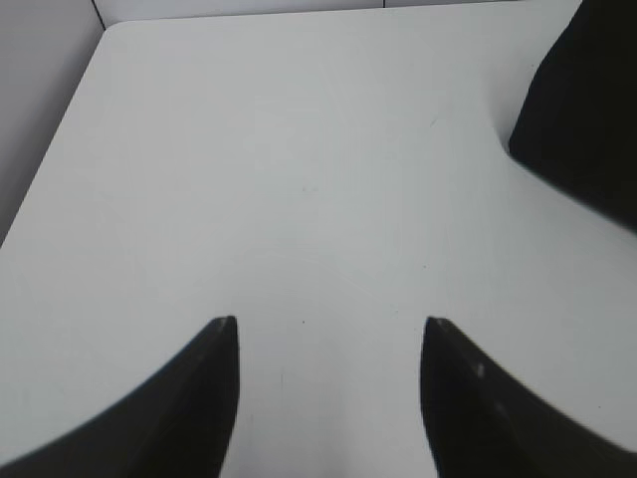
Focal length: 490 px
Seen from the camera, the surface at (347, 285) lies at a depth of 37.7 centimetres.
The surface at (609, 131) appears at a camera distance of 35.8 centimetres.
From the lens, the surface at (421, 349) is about 34.0 centimetres away.
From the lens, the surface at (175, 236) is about 41.6 centimetres away.
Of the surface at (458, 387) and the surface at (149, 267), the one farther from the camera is the surface at (149, 267).
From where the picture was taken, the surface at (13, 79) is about 49.1 centimetres away.
